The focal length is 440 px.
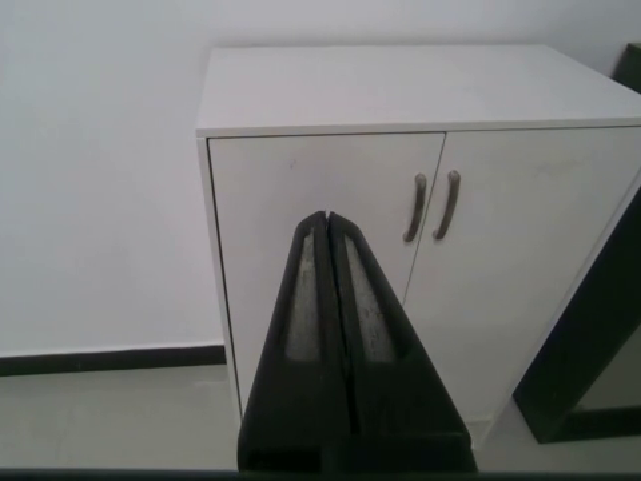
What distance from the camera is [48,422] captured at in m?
0.820

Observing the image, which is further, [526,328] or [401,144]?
[526,328]

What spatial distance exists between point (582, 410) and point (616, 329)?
0.210m

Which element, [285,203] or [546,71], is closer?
[285,203]

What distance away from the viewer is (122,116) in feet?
1.920

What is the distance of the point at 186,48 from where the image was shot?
1.788 ft

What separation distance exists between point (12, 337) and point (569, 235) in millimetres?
961

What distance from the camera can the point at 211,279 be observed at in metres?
0.796

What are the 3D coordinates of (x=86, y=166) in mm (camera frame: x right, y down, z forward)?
(-345, -109, 621)

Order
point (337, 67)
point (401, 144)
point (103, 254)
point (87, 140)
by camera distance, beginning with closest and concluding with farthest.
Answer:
point (401, 144) < point (337, 67) < point (87, 140) < point (103, 254)

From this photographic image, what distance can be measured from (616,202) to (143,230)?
25.48 inches

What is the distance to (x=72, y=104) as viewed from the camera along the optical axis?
565mm

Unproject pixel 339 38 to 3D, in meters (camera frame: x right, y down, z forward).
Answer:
(0.024, -0.261, 0.568)

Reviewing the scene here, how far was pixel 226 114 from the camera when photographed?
1.230 ft

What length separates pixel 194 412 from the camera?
2.814 ft

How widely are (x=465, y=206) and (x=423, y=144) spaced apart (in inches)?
3.68

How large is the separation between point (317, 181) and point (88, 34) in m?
0.360

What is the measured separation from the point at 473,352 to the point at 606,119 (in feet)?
1.135

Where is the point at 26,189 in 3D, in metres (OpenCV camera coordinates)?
(-0.445, -0.078, 0.629)

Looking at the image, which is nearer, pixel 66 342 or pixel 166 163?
pixel 166 163

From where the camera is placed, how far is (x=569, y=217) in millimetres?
489

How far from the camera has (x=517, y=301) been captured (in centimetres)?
56.8

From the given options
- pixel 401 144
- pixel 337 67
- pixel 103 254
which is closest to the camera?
pixel 401 144
